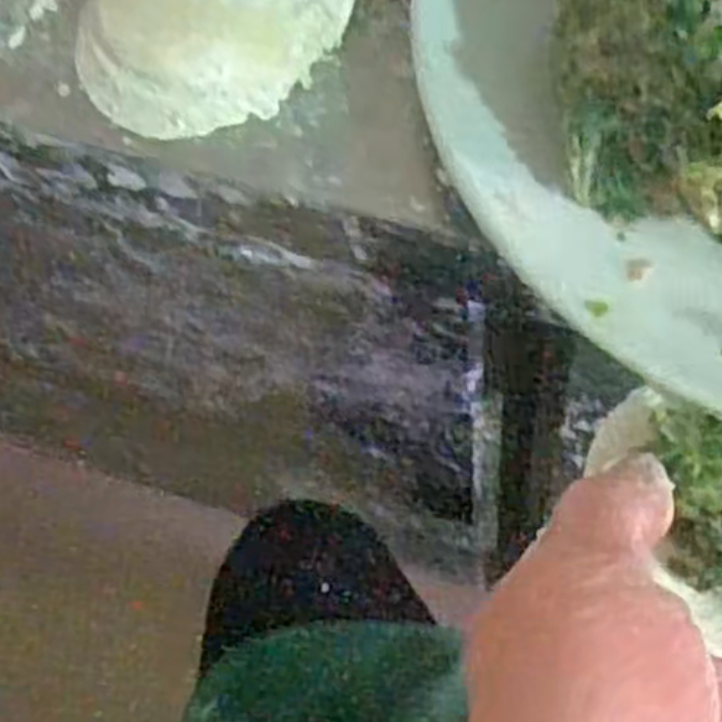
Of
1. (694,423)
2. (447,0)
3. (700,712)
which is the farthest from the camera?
(447,0)

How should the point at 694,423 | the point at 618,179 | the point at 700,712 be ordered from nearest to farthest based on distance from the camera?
the point at 700,712
the point at 694,423
the point at 618,179

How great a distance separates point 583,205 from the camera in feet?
0.974

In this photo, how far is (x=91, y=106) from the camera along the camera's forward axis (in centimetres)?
35.4

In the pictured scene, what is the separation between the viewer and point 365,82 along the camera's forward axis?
34.8 centimetres

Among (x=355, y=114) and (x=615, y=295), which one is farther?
(x=355, y=114)

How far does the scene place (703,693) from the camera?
20.1cm

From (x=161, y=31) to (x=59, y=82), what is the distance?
0.043 meters

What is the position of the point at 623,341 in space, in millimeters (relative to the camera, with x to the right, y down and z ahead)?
(69, -5, 276)

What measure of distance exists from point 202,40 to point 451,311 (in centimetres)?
13.5

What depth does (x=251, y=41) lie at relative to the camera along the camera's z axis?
0.331m

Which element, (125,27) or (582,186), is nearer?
(582,186)

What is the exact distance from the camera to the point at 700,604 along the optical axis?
250mm

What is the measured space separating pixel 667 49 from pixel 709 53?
0.011m

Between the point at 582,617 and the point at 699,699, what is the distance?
0.090 feet

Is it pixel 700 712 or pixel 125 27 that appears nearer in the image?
pixel 700 712

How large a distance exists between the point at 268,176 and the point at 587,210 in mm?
102

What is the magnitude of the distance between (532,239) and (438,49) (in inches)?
2.84

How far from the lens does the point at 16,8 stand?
37.3 cm

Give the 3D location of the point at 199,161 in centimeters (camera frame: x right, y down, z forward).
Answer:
(-5.1, -6.3, 34.0)

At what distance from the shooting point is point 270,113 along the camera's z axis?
13.62 inches

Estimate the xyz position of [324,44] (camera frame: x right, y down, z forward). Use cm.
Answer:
(-1.1, -10.1, 34.5)

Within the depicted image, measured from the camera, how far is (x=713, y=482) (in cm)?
25.9
